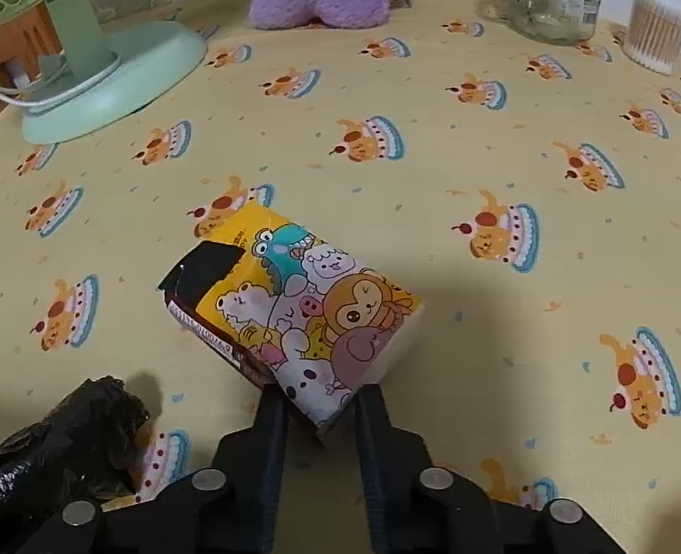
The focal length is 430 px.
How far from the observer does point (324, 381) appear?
0.108 metres

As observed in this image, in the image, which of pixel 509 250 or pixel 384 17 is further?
pixel 384 17

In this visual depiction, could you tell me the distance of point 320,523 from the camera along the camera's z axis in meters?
0.108

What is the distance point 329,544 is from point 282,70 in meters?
0.270

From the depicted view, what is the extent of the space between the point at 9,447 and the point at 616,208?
0.825ft

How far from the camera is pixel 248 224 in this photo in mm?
135

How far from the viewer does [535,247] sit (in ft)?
0.527

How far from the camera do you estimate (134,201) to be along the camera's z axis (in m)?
0.195

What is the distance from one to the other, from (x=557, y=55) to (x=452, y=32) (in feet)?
0.281

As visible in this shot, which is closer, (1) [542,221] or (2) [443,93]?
(1) [542,221]

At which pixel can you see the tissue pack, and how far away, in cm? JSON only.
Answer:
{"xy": [303, 314], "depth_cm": 11.7}

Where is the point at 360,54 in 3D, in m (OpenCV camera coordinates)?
(0.016, -0.155, 0.268)

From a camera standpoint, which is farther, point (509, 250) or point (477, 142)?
point (477, 142)

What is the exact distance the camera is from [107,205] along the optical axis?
0.647ft

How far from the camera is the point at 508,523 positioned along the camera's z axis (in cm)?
6.7

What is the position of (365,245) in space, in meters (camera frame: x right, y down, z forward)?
(0.010, -0.012, 0.167)

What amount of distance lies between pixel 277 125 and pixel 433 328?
0.471 ft

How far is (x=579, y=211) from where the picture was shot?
0.561ft
